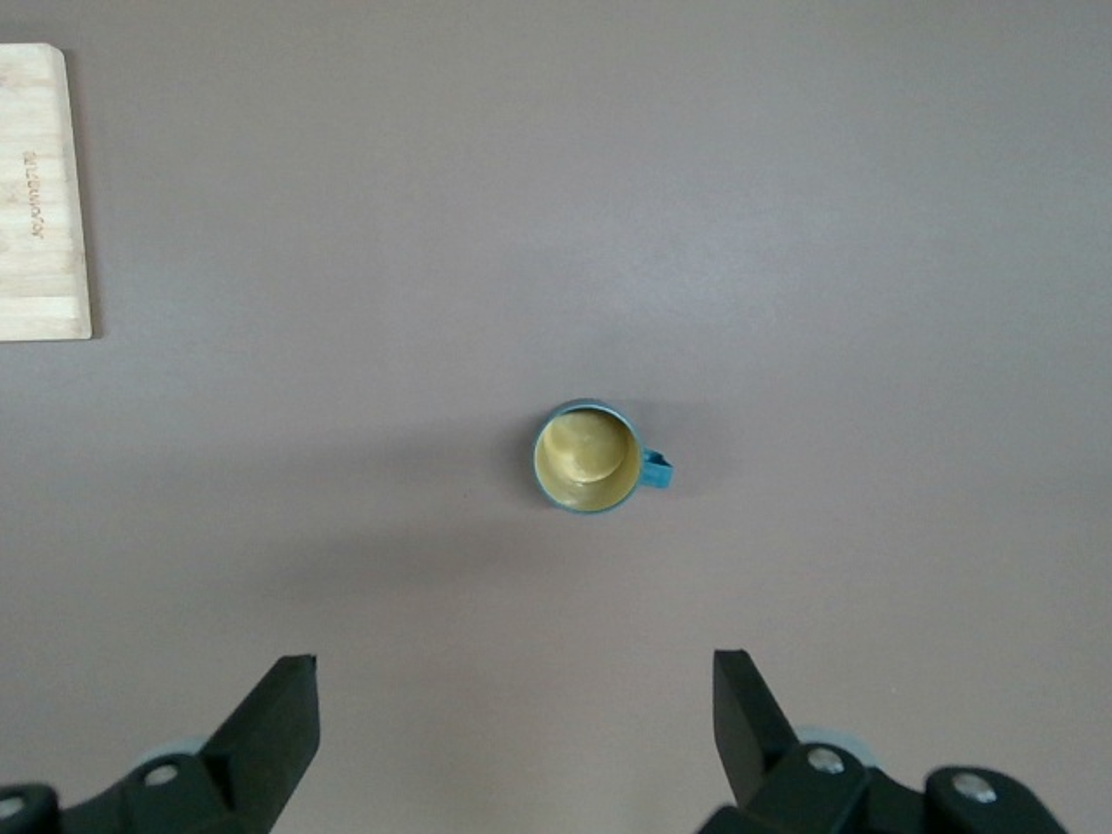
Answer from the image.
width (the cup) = 9.1 centimeters
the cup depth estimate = 57.8 centimeters
